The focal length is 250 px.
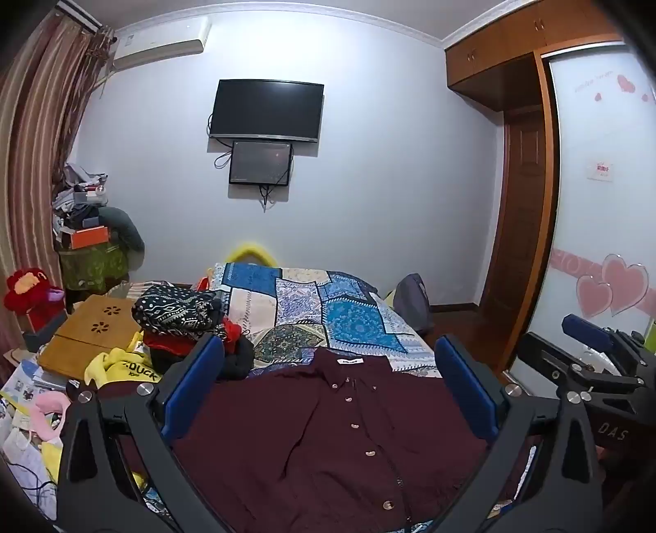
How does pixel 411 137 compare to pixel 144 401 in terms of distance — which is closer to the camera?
pixel 144 401

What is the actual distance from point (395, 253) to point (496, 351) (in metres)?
1.10

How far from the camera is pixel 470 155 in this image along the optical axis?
175.9 cm

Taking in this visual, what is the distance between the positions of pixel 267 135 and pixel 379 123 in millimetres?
787

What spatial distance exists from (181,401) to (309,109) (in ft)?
5.50

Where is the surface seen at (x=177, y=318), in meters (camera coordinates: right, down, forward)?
(-0.307, 0.107, 0.435)

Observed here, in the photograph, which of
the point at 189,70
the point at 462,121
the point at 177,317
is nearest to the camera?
the point at 177,317

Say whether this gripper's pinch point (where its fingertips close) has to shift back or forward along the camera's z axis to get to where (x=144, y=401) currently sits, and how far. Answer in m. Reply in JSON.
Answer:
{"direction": "back", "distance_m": 0.074}

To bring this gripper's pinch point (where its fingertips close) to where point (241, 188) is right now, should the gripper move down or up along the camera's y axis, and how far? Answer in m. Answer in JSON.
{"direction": "up", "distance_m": 0.529}

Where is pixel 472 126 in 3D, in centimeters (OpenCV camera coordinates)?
(124.5, -120.6, 168.3)

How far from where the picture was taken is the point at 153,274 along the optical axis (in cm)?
150.5

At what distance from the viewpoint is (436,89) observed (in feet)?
5.04

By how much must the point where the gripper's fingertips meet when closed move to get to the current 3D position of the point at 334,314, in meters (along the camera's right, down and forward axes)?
(0.017, 0.128, 0.702)

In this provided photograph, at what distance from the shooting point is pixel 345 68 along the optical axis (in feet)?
4.53

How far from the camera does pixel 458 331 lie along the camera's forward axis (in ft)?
5.90

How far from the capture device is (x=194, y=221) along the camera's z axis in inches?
58.61

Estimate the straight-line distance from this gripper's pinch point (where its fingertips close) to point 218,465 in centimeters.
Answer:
28.0

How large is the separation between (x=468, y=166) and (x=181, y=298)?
2176mm

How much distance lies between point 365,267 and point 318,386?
1432 millimetres

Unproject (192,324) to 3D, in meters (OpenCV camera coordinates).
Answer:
(-0.278, 0.120, 0.447)

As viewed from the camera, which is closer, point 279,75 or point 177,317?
point 177,317

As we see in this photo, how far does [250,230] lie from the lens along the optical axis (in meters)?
1.60

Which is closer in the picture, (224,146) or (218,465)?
(218,465)

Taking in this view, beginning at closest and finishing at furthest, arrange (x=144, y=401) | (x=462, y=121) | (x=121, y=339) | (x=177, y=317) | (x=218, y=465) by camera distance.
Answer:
(x=144, y=401)
(x=218, y=465)
(x=177, y=317)
(x=121, y=339)
(x=462, y=121)

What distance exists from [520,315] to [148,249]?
2.38 m

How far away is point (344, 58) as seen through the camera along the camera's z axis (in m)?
1.35

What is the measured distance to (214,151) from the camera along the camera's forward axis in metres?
1.39
